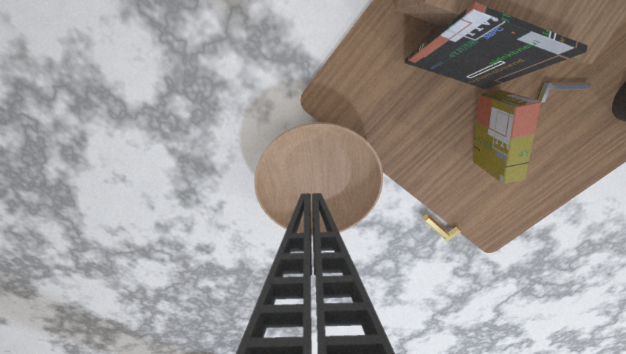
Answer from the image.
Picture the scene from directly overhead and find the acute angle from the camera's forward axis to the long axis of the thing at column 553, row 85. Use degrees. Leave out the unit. 86
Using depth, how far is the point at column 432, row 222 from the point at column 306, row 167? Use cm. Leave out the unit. 15.3
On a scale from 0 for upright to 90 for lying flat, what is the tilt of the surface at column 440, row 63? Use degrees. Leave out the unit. 27
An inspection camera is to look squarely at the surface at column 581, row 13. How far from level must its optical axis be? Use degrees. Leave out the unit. 90
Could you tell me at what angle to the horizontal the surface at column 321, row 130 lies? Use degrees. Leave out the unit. 40
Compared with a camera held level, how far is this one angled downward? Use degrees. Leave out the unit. 62
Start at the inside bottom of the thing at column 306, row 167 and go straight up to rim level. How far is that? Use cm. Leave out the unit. 2.7
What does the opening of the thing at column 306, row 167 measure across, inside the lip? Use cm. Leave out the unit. 11.0
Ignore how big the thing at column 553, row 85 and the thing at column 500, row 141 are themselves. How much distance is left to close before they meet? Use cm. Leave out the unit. 3.2
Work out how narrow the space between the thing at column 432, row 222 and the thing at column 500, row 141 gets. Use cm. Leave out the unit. 7.0
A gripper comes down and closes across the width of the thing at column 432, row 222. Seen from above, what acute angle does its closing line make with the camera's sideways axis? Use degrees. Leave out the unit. 44
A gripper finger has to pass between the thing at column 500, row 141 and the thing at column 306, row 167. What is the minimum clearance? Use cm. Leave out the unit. 9.7
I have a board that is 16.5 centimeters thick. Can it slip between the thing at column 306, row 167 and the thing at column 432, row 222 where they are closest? No.
